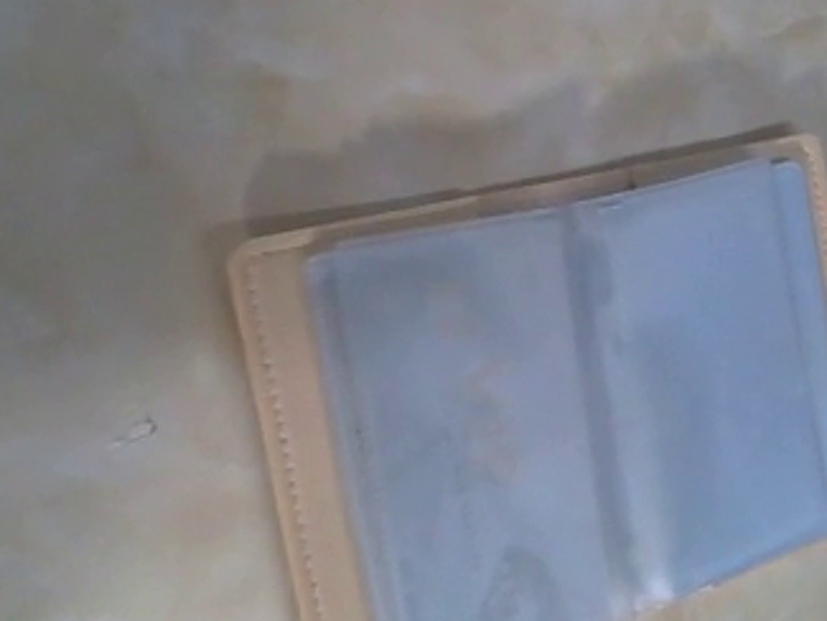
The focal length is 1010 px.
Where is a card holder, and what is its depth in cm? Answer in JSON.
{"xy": [561, 400], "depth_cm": 22.0}
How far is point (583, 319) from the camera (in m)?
0.222
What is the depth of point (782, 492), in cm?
24.6
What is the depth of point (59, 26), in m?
0.189
